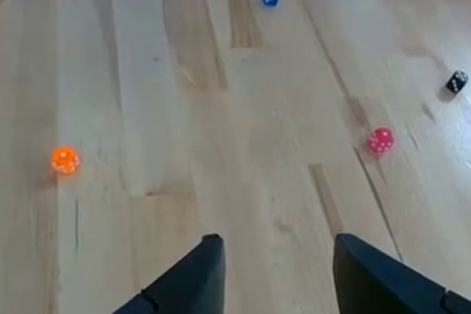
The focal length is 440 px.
<question>Please indicate whether the small orange die located at (64, 159) is to the right or left of the gripper jaws in the image.</question>
<answer>left</answer>
<question>To bring the pink die located at (379, 141) to the black die located at (458, 80), is the motion to the right or to the left in the image?</question>
<answer>right</answer>
